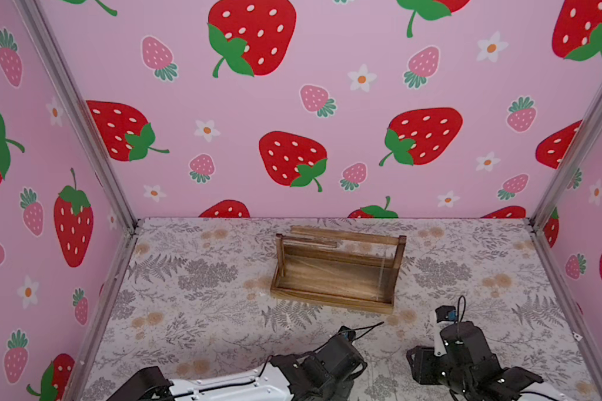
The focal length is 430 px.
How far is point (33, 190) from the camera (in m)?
0.849
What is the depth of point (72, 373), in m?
0.988
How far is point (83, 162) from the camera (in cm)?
105.7
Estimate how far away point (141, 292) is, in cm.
108.6
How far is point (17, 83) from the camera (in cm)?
81.2
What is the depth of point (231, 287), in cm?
108.9
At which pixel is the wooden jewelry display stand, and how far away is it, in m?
(315, 264), 1.136 m
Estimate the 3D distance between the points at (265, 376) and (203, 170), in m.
0.726
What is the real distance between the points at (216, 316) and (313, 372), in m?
0.439
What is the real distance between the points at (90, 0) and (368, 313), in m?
0.874
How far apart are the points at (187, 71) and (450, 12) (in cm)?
56.5
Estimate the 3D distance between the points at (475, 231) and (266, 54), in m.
0.735
